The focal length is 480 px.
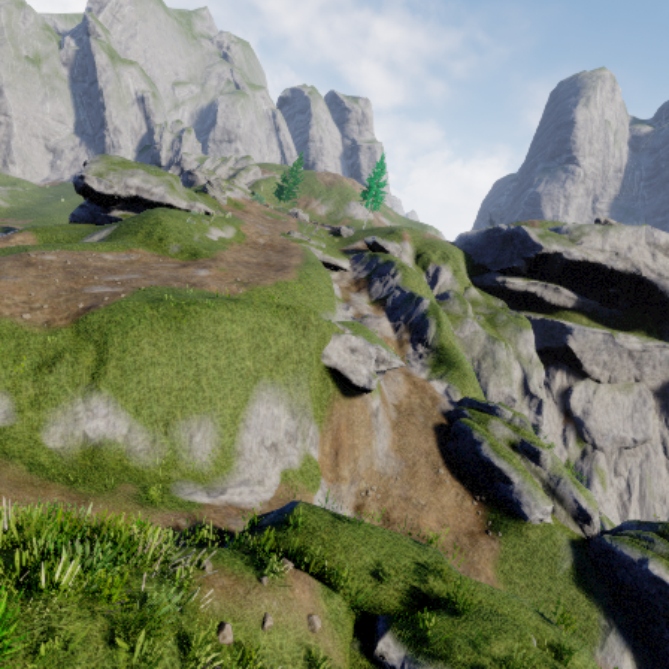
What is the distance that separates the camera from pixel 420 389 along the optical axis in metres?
32.0

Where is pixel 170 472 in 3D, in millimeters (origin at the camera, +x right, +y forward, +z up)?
(-6190, 18100, -5120)

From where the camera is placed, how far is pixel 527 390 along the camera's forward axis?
46.9m

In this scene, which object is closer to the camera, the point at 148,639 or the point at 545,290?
the point at 148,639

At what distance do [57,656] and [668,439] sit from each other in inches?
2503

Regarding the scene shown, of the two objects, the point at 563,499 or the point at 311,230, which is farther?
the point at 311,230

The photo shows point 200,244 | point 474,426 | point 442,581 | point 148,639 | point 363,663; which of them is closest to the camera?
point 148,639

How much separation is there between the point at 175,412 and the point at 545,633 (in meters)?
14.0

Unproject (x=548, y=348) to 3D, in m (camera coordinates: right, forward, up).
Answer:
(24.26, 56.31, -1.35)

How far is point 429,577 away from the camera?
1289cm

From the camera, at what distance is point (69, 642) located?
6501 mm

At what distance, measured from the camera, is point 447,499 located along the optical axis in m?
25.2

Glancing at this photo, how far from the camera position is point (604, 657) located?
68.8 feet

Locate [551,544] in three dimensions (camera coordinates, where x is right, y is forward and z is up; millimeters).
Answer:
(9915, 23490, -9528)

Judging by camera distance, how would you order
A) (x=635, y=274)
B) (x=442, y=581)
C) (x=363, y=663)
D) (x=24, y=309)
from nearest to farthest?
1. (x=363, y=663)
2. (x=442, y=581)
3. (x=24, y=309)
4. (x=635, y=274)

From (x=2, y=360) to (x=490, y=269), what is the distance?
5369 cm

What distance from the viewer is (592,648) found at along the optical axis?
2108 centimetres

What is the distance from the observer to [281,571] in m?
10.2

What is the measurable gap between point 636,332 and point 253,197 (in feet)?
166

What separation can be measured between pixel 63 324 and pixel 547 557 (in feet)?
77.7

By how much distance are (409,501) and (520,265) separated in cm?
4082

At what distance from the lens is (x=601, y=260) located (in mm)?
55746
